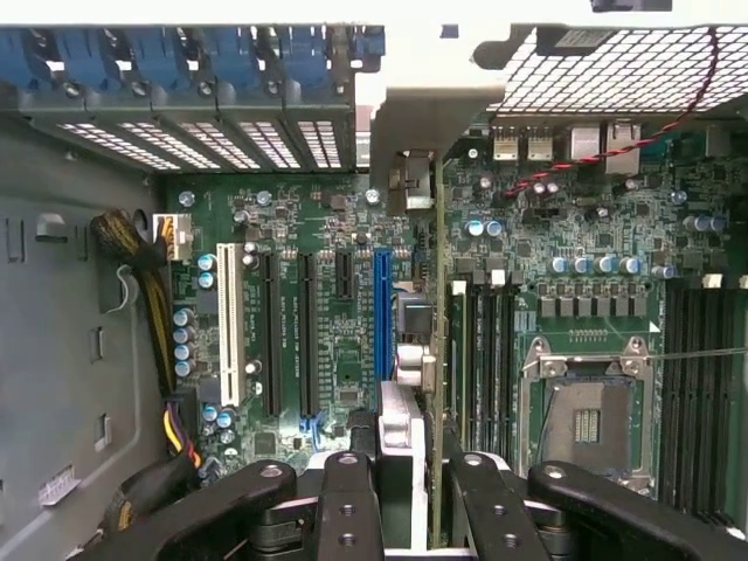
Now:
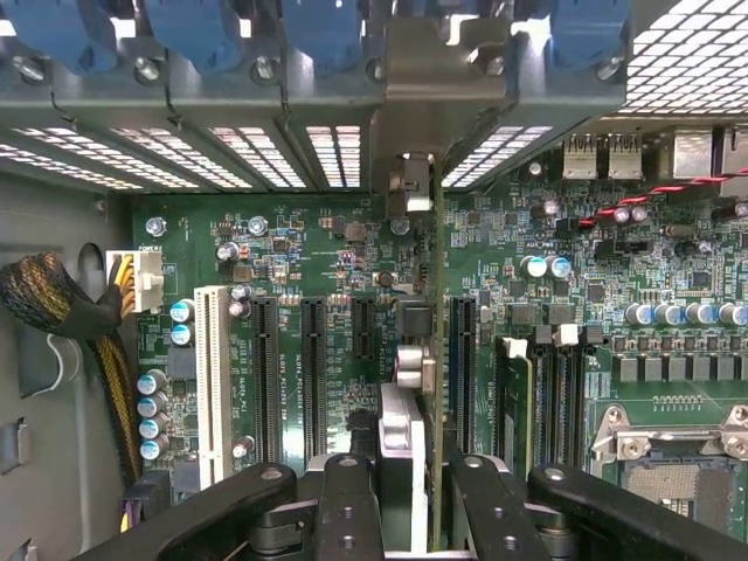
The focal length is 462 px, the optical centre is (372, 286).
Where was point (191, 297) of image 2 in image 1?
[213, 251]
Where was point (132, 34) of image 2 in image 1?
[196, 68]
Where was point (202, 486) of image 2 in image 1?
[222, 394]
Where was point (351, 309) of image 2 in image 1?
[335, 261]
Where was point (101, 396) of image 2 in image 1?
[146, 326]
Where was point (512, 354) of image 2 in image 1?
[455, 292]
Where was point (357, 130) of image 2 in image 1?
[329, 123]
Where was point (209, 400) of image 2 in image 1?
[228, 330]
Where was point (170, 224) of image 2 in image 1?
[197, 197]
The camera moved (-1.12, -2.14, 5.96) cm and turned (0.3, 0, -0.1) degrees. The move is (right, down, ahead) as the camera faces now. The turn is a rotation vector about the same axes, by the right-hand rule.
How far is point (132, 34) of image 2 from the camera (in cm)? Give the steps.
Same point in image 1: (196, 68)
Lens distortion: small
Corrected for the turn = (196, 68) rotated by (-0.3, 0, 0.1) degrees = (197, 71)
Disparity in x = 197 - 132 = 65 px
Pixels from centre = 197 - 372 = -175 px
Depth = (focal length * move right - pixels from centre * move ahead) / disparity = (462 * (-1.12) - (-175) * 5.96) / 65 = (-517.44 - (-1043)) / 65 = 525.56 / 65 = 8.1 cm
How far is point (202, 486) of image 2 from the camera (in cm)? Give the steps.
Same point in image 1: (222, 394)
Lens distortion: small
Corrected for the turn = (222, 394) rotated by (-0.3, 0, 0.1) degrees = (222, 396)
Disparity in y = 396 - 486 = -90 px
Pixels from centre = 396 - 286 = 110 px
Depth = (focal length * move down - pixels from centre * move ahead) / disparity = (462 * (-2.14) - 110 * 5.96) / (-90) = (-988.68 - 655.6) / (-90) = -1644.28 / (-90) = 18.3 cm
